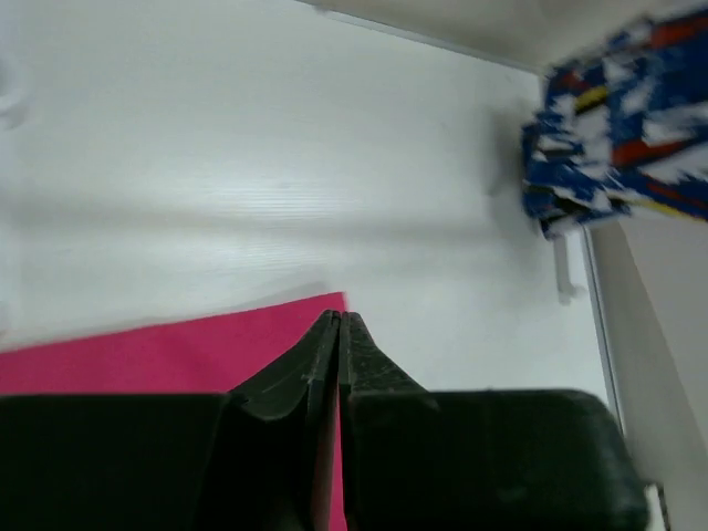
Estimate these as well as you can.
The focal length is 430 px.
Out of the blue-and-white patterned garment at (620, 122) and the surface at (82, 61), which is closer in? surface at (82, 61)
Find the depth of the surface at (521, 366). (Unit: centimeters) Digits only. 58.6
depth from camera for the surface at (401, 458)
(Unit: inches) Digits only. 1.2
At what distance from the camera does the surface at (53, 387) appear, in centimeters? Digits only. 31.6
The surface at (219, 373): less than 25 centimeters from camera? No
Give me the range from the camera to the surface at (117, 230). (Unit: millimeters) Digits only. 362
